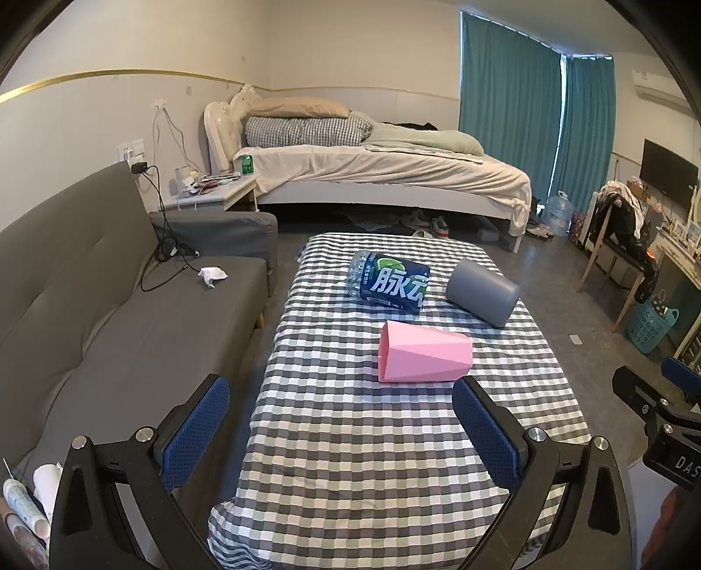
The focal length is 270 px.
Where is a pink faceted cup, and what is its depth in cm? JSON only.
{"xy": [423, 352], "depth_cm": 25.3}
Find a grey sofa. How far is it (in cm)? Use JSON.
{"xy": [109, 307], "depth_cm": 64.4}
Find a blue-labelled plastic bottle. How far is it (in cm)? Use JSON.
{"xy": [390, 283], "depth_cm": 35.4}
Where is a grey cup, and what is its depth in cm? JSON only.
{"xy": [482, 290], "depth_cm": 34.1}
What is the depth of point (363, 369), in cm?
30.0
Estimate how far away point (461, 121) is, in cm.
239.8
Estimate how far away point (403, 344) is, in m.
0.253
